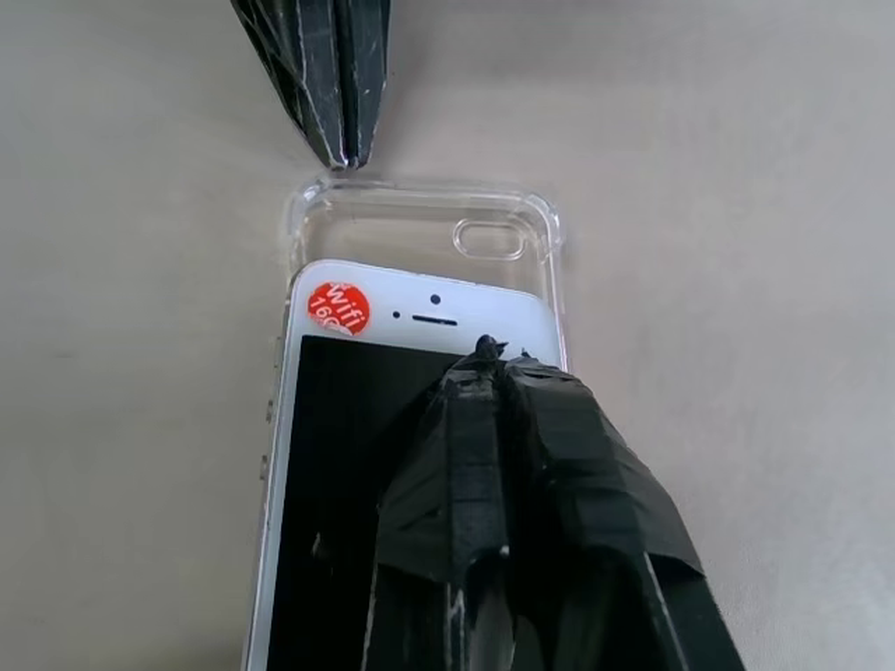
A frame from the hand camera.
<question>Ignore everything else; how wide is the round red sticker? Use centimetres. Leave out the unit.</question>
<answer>1.1</answer>
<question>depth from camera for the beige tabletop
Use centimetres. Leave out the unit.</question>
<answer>12.9</answer>
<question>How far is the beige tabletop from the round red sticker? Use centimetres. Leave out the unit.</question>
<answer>9.4</answer>
